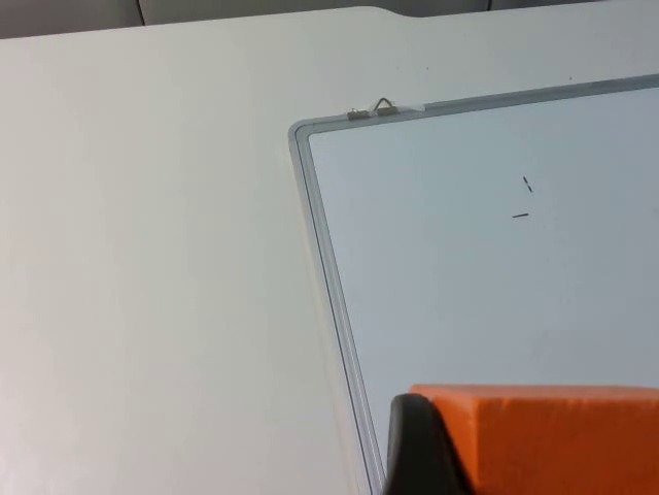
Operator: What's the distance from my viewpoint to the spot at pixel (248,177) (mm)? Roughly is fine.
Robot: About 534 mm.
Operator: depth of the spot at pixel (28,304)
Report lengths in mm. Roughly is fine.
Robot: Maybe 462 mm.
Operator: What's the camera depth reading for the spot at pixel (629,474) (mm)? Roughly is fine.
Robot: 90 mm.
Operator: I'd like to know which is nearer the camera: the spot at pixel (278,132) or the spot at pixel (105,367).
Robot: The closer one is the spot at pixel (105,367).
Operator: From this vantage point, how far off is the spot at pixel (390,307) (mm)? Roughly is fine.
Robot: Estimated at 456 mm.
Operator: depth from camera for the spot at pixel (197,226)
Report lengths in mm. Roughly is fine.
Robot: The spot at pixel (197,226) sits about 504 mm away.
